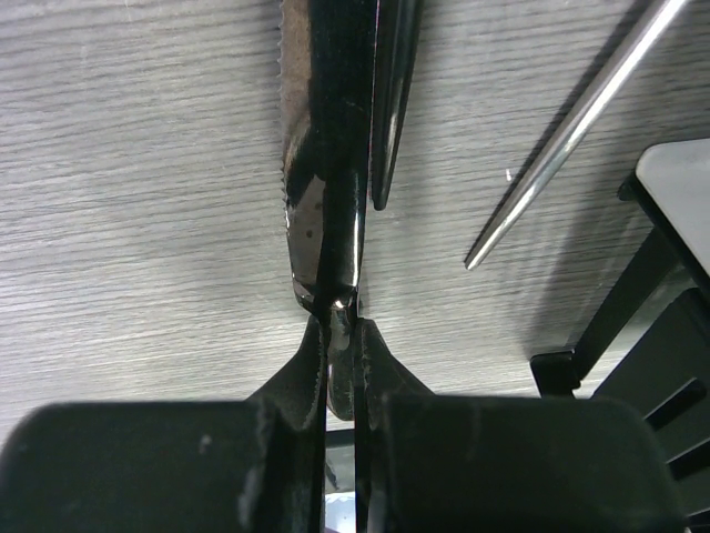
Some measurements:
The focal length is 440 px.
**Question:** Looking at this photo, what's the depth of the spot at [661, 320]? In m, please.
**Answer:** 0.118 meters from the camera.

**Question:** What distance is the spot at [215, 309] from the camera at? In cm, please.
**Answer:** About 14.4 centimeters.

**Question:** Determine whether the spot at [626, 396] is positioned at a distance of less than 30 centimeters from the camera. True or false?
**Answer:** true

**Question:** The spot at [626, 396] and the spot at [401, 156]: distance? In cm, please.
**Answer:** Approximately 11.0 centimeters.

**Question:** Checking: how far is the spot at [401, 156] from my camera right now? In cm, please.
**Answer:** About 10.1 centimeters.

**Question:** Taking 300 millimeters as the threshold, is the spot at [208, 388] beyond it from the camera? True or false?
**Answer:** false

